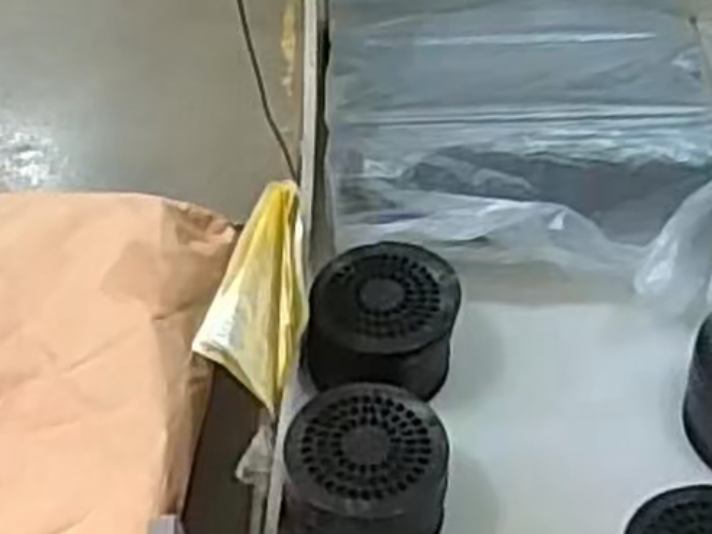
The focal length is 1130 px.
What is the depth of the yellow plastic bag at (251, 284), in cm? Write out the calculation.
Edge pixels: (295, 183), (216, 364)
Actual size ≈ 13.3 cm
Apparent size = √((295 − 216)² + (364 − 183)²) = 197 px
Distance from the camera = focal length × actual size ÷ apparent size = 1130 × 13.3 ÷ 197 = 76.3 cm
